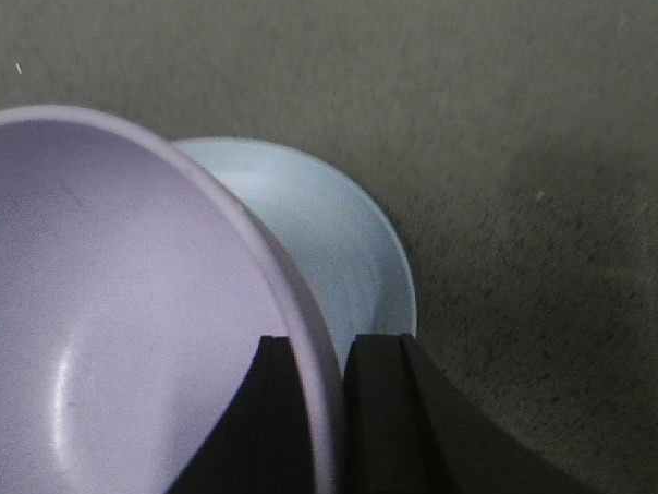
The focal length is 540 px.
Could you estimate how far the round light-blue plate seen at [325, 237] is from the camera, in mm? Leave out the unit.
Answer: 302
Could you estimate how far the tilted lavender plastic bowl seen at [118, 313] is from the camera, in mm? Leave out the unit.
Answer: 154
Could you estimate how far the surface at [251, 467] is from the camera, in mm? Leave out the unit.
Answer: 73
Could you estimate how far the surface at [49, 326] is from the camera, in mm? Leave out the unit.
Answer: 155
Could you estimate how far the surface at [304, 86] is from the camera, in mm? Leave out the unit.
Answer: 391
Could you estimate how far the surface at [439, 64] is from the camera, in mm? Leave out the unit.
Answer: 394
